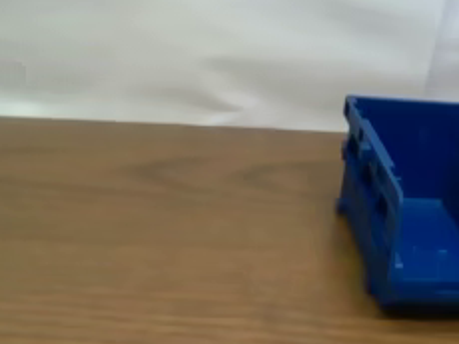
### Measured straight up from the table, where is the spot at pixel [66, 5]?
10.3 centimetres

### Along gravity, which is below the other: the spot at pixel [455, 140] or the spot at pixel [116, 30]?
the spot at pixel [455, 140]

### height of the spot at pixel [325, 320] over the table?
0.0 centimetres

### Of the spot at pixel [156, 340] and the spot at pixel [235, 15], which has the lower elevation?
the spot at pixel [156, 340]

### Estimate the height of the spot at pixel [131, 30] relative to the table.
8.6 centimetres

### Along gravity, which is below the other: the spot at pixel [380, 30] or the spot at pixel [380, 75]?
the spot at pixel [380, 75]

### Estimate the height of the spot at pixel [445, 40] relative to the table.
9.4 centimetres

